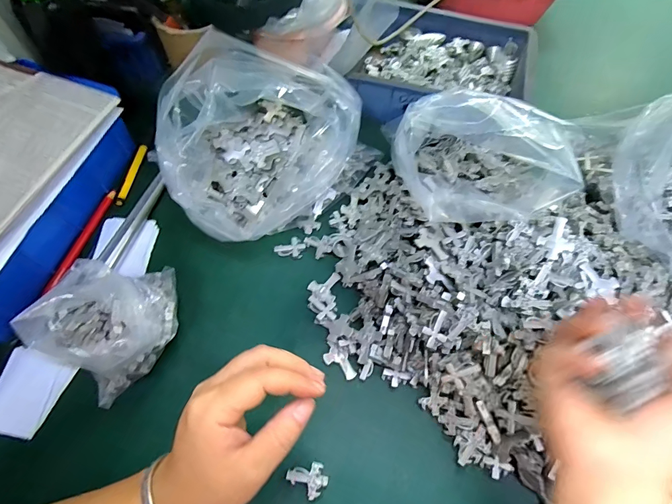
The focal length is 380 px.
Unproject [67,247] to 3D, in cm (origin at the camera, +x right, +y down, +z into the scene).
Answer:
(-30.0, -0.6, 42.0)

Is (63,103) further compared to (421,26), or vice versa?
(421,26)

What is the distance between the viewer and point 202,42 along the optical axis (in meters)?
0.37

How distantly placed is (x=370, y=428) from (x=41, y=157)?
1.326 feet

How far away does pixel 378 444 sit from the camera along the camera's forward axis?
34.4 cm

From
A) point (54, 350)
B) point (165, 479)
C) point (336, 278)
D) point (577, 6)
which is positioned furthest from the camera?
point (577, 6)

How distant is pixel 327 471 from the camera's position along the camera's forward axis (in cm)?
33.0

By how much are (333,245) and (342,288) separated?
0.05m

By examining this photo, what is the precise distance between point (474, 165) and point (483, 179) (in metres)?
0.02

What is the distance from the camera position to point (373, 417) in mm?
354

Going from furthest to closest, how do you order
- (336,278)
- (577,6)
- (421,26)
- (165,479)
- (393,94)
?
(577,6)
(421,26)
(393,94)
(336,278)
(165,479)

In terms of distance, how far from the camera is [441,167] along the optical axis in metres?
0.44

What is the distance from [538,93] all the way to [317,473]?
2.823ft

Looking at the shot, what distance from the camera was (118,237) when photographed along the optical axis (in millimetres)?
414

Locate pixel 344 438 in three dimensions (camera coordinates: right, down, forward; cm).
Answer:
(0.8, 17.0, 34.5)

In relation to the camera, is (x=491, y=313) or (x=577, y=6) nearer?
(x=491, y=313)

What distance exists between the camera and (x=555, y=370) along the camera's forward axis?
25.6cm

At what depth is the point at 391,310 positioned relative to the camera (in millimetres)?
369

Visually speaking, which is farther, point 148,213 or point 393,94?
point 393,94

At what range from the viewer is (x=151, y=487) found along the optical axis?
0.771 ft

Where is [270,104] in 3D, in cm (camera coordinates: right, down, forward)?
(-8.1, -18.3, 46.6)

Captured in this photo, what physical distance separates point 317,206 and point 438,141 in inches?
7.07

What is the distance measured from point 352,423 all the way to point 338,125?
0.29m
